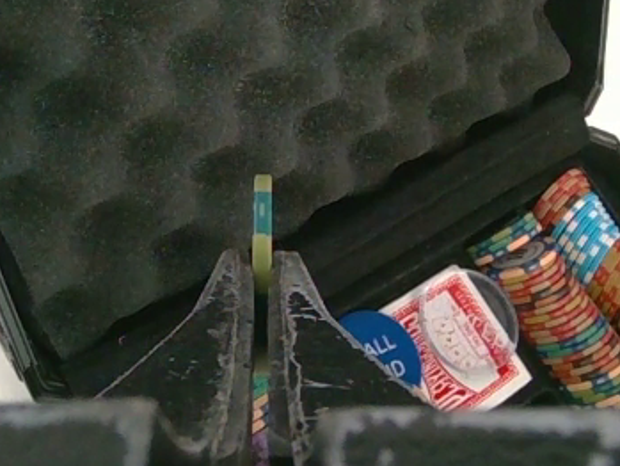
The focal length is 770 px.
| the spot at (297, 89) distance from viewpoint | 29.4 centimetres. |
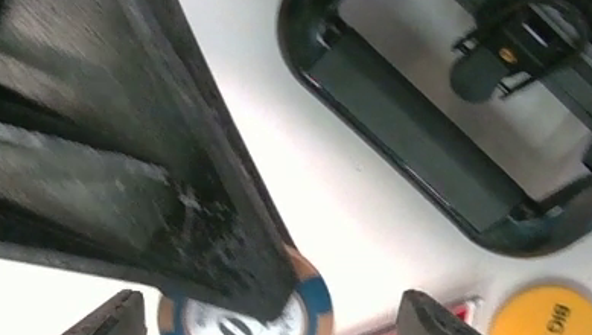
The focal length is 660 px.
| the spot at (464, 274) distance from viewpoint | 25.9 centimetres. |
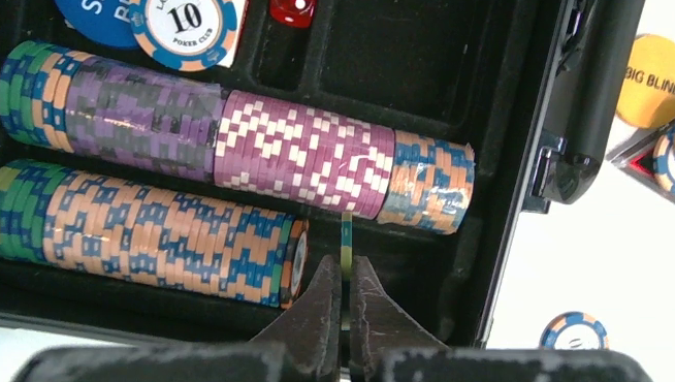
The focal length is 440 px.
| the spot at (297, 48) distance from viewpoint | 20.6 centimetres. |
